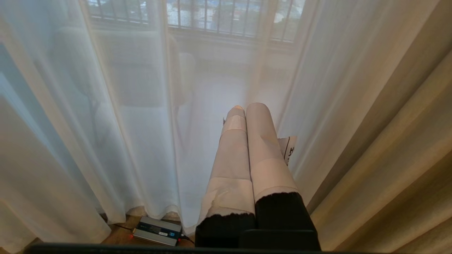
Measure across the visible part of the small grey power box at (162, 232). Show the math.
Physical size ≈ 22.0 cm
Edge pixels: (136, 226), (179, 237)
Size in pixels = √((179 - 136)² + (237 - 226)²) = 44 px
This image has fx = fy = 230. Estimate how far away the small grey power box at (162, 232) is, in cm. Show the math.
Depth = focal length · physical size / size in pixels = 230 · 22.0 / 44 = 115.0 cm
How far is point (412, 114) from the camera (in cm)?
45.2
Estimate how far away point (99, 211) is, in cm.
105.7
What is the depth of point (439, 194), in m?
0.495
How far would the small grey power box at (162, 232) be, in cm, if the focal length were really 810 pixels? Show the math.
Depth = focal length · physical size / size in pixels = 810 · 22.0 / 44 = 405.0 cm
